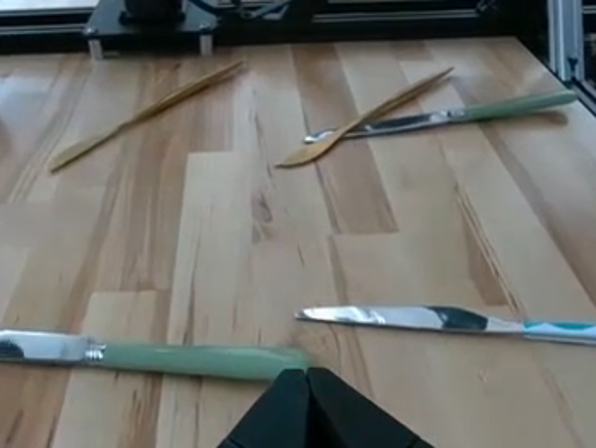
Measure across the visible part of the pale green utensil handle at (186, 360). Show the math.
True span ≈ 9.6 cm
Edges: (103, 358), (308, 365)
Span in pixels = √((308 − 103)² + (365 − 358)²) = 205 px
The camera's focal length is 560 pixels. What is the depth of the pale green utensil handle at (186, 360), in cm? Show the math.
Distance from the camera = focal length × true span / span in pixels = 560 × 9.6 / 205 = 26.2 cm
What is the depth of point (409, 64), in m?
0.50
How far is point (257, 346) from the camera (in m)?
0.27
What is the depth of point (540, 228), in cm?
32.9
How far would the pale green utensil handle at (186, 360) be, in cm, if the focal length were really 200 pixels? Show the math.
Distance from the camera = focal length × true span / span in pixels = 200 × 9.6 / 205 = 9.4 cm
